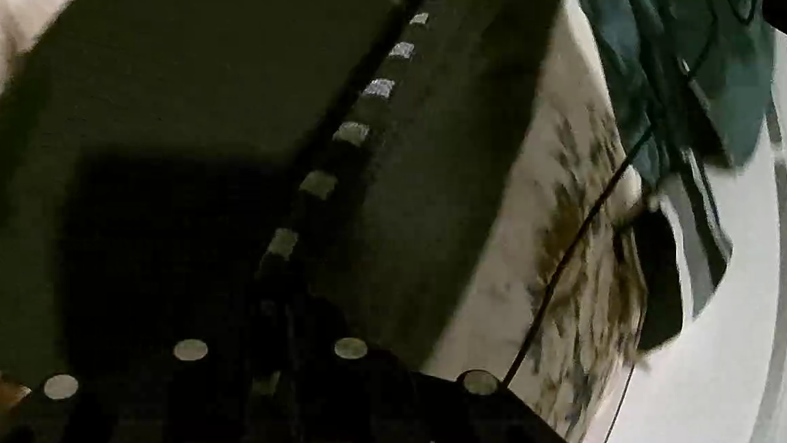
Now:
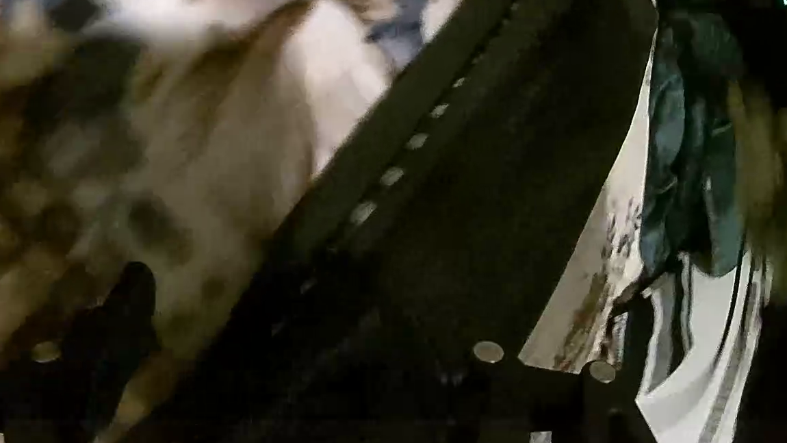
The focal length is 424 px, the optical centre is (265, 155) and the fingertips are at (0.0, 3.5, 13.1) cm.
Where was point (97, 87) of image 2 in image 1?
out of view
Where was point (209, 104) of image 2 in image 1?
out of view
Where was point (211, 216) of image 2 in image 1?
out of view
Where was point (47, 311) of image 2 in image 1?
out of view
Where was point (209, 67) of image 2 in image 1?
out of view
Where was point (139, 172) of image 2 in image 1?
out of view
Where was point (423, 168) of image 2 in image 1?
[125, 33]
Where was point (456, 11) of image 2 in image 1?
out of view
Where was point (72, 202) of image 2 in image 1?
out of view
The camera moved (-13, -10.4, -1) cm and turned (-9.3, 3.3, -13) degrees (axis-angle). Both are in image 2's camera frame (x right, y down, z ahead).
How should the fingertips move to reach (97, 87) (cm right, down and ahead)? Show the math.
Match in image 1: out of view, so can't triangulate
Estimated depth ~ 12.3 cm
Right of the camera ~ -5.2 cm
Down from the camera ~ -2.1 cm
From the fingertips = (right, down, depth) - fingertips = (-5.2, -2.1, 12.3) - (0.0, 3.5, 13.1) = (-5.2, -5.6, -0.8) cm
Between the fingers? no
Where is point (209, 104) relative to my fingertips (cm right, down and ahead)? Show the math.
Match in image 1: out of view, so can't triangulate
Estimated depth ~ 14.1 cm
Right of the camera = (x - centre x) * depth / focal length = (209 - 265) * 14.1 / 424 = -1.9 cm
Down from the camera = (y - centre y) * depth / focal length = (104 - 155) * 14.1 / 424 = -1.7 cm
From the fingertips = (right, down, depth) - fingertips = (-1.9, -1.7, 14.1) - (0.0, 3.5, 13.1) = (-1.9, -5.2, 1.0) cm
Between the fingers? no
